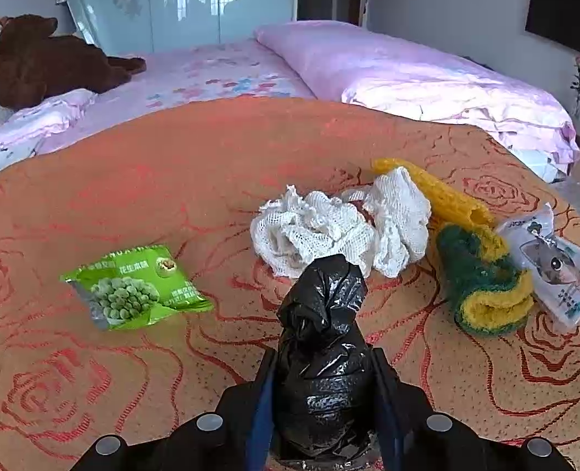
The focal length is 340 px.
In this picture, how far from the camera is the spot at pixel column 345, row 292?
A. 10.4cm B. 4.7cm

A

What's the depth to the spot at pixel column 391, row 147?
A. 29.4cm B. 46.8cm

A

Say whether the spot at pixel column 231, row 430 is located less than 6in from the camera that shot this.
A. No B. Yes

B

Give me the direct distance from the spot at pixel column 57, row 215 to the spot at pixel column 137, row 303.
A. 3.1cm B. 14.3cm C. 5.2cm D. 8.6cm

B

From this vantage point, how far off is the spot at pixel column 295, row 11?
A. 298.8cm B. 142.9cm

A

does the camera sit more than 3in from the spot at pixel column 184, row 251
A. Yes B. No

A

